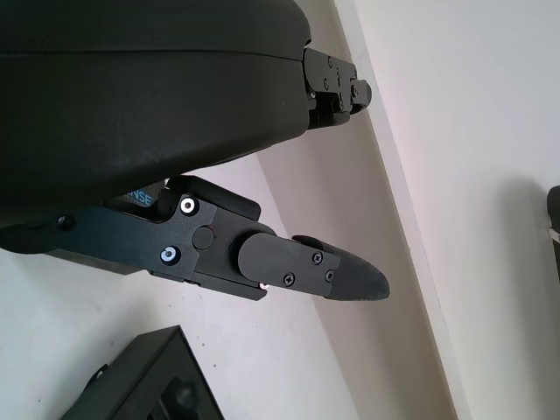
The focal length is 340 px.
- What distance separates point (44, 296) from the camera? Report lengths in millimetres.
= 208
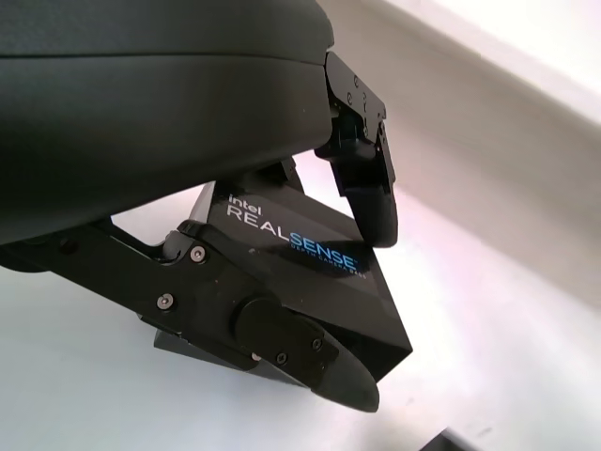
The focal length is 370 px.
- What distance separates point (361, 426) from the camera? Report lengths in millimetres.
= 188
